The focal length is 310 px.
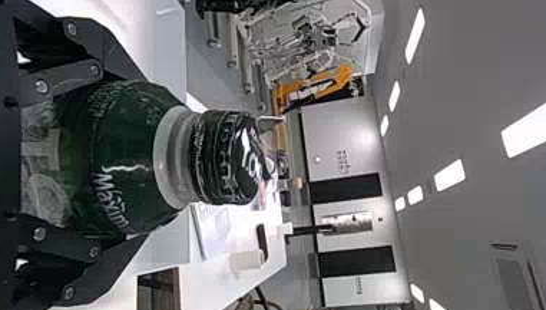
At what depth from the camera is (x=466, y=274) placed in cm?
442.4

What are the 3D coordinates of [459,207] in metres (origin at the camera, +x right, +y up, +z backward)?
(2.704, -0.760, -4.411)

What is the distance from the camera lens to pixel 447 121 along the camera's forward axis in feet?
14.514

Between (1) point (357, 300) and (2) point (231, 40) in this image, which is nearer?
(2) point (231, 40)

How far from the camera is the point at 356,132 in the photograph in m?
10.309

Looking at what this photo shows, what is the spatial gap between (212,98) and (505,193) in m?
3.106

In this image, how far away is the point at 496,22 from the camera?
9.472 ft

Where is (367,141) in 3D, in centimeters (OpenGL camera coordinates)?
(311.1, 44.7, -1015.9)

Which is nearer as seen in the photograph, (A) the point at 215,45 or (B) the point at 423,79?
(A) the point at 215,45

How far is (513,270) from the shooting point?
306.0 centimetres

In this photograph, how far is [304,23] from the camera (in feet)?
12.461

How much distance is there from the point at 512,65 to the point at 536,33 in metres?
0.394

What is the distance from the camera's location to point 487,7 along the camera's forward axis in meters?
3.011

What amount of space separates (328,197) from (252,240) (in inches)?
362.15

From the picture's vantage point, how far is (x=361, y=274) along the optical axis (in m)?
9.434

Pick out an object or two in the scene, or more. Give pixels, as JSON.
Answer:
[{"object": "dark bottle", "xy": [133, 162]}]

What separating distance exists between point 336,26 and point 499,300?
383.5 cm

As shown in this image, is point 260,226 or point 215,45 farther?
point 215,45
